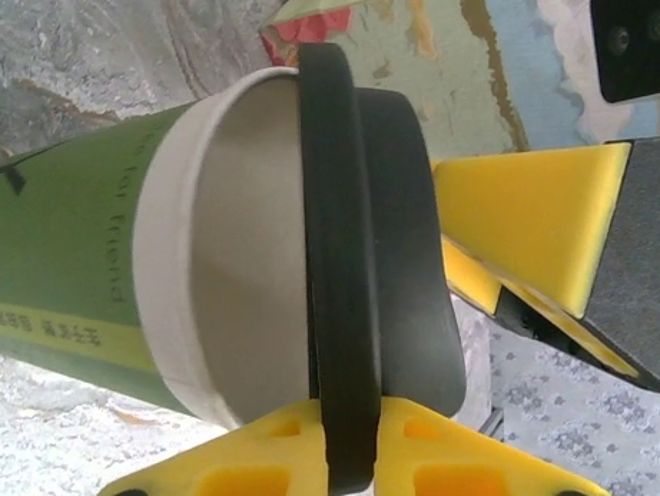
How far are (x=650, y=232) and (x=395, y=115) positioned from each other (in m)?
0.056

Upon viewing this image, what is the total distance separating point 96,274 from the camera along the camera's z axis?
0.348ft

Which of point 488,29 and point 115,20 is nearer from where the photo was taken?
point 115,20

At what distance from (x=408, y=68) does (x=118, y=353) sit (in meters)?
0.216

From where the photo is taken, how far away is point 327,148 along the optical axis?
8.2cm

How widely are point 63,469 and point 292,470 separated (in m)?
0.168

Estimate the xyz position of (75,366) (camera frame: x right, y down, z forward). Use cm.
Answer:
(-5.7, 2.6, 12.8)

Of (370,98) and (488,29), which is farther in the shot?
(488,29)

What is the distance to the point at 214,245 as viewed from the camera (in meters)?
0.098

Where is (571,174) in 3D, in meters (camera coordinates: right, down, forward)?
(0.047, -0.014, 0.108)

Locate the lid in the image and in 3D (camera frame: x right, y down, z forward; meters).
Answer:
(350,251), at (0.003, 0.000, 0.077)

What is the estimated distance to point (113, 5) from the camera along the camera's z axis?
0.220m

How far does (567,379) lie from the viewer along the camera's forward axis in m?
0.775

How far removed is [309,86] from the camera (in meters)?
0.088

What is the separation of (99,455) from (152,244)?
6.03 inches

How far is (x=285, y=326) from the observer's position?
111 mm

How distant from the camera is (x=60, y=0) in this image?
0.199m

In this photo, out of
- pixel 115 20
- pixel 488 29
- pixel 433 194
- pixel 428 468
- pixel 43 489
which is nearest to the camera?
pixel 428 468
